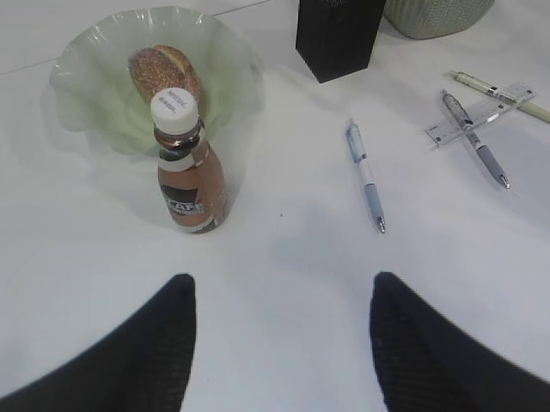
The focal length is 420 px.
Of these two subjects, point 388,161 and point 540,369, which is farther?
point 388,161

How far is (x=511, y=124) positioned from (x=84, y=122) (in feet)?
1.601

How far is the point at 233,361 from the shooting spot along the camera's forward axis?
0.367 m

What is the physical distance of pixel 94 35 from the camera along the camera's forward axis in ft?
1.612

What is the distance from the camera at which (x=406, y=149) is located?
0.490 m

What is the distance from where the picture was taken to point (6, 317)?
0.380 meters

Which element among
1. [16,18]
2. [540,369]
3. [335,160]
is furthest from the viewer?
[16,18]

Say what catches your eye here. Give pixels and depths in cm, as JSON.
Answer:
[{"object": "blue pen", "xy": [365, 173], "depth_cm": 46.0}, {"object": "coffee bottle", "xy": [189, 170], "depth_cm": 33.9}]

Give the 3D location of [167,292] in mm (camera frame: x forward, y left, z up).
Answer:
(104, 27, -25)

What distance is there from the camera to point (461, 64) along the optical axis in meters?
0.564

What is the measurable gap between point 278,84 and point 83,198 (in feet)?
0.868

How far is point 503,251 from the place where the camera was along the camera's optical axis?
0.429m

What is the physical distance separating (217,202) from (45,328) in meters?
0.187

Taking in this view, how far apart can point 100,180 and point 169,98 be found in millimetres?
200

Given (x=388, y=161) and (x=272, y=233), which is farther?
(x=388, y=161)

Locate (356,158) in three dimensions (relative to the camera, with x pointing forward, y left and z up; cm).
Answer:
(47.4, -9.0, 3.7)

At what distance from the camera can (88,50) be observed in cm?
48.6

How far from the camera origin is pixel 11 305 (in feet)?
1.263
